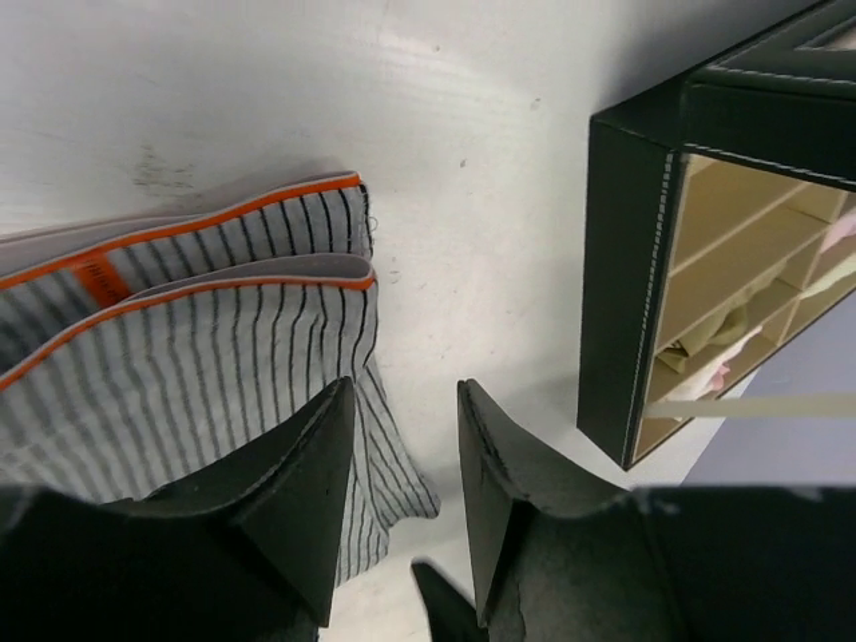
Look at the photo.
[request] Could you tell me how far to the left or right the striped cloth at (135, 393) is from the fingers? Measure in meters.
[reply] 0.090 m to the left
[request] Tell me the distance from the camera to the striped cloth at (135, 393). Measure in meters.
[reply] approximately 0.171 m
